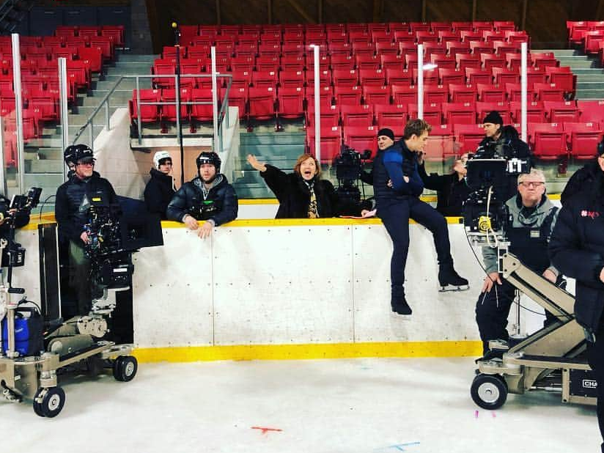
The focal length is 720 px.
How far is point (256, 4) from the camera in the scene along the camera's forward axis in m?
16.5

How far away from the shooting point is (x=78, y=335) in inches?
191

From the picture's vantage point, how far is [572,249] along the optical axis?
286 centimetres

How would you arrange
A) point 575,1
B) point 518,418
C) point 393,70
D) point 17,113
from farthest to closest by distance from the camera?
point 575,1, point 393,70, point 17,113, point 518,418

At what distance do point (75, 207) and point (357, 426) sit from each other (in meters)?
2.55

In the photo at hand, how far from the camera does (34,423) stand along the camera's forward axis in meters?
4.14

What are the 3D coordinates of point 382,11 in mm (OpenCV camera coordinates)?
(1843, -4893, 16212)

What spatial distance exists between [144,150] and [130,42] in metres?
8.62

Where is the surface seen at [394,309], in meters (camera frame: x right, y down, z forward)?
(0.69, 0.62, 5.32)

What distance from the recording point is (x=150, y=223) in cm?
517

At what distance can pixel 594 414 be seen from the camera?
405 cm

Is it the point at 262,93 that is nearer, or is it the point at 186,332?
the point at 186,332

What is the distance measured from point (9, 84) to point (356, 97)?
3184 mm

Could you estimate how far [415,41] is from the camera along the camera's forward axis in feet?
42.8

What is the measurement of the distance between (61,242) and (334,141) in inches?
95.8

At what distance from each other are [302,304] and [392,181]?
1196 mm

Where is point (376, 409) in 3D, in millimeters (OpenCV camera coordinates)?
(443, 1087, 4259)

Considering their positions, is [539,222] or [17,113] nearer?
[539,222]

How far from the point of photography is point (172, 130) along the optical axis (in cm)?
827

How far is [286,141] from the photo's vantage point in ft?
22.1

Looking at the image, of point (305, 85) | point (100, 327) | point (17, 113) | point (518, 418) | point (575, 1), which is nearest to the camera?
point (518, 418)

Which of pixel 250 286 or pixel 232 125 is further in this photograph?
pixel 232 125

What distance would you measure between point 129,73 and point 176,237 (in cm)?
831
